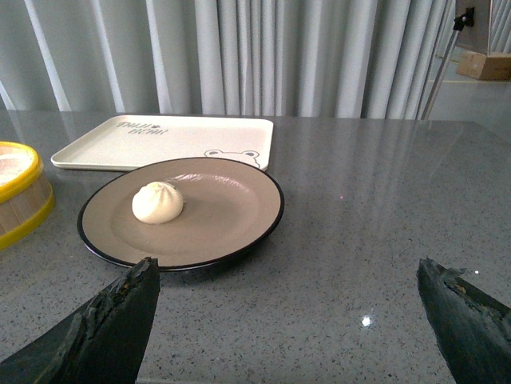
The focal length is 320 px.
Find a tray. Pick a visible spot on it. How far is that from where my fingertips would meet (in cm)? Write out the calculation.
Where the fingertips would meet: pixel (280, 267), depth ~ 10.0 cm
Tray: pixel (128, 142), depth ~ 63.3 cm
Ahead = object depth - fingertip depth = 63.3 - 10.0 = 53.3 cm
Right of the fingertips ~ -26.1 cm
Down from the fingertips ~ -13.0 cm
Total distance = sqrt(ahead**2 + right**2 + down**2) = sqrt(53.3**2 + (-26.1)**2 + (-13.0)**2) = 60.8 cm
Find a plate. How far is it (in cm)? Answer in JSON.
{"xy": [233, 208], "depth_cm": 39.0}
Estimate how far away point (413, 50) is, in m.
0.70
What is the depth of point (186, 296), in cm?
30.0
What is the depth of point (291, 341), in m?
0.26
